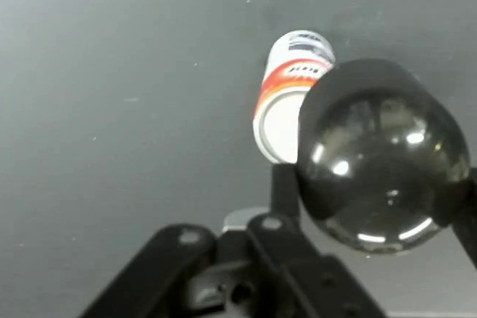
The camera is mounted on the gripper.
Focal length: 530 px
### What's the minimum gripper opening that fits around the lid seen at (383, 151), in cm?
Around 5.7 cm across.

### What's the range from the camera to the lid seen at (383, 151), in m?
Approximately 0.145 m.

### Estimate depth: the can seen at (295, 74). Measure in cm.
Close to 30.5 cm.

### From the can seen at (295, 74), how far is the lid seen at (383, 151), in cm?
About 16.7 cm, straight-line.

